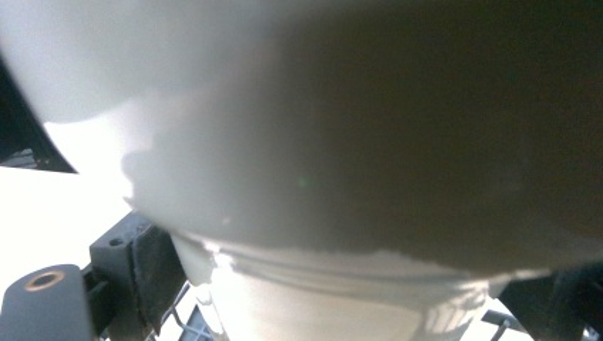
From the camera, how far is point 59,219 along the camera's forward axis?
0.345 meters

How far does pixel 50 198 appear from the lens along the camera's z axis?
374mm

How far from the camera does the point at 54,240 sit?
1.048 feet

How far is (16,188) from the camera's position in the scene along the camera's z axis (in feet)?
1.279

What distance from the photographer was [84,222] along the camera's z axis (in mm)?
342

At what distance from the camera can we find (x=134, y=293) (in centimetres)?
6.7

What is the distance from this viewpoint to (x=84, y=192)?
0.385 meters

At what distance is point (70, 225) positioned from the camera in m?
0.338

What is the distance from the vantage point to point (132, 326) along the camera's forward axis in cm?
6.9
